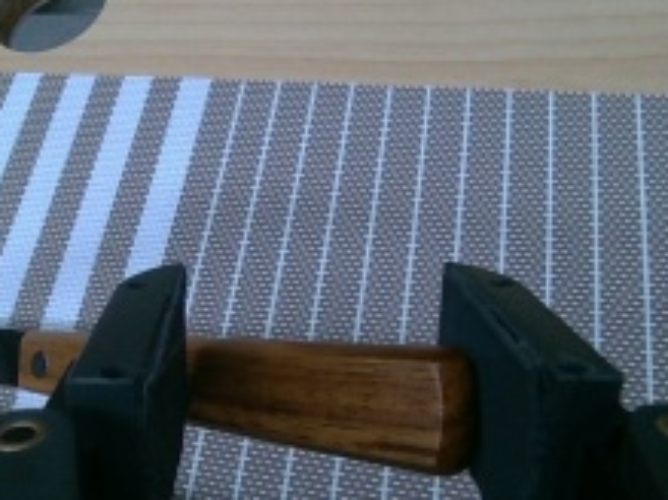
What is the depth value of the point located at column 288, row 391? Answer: around 9.5 cm
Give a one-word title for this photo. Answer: Grasping
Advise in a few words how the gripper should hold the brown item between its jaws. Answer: Grip firmly across its narrow sides.
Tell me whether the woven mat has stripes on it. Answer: Yes, the mat has light stripes on it.
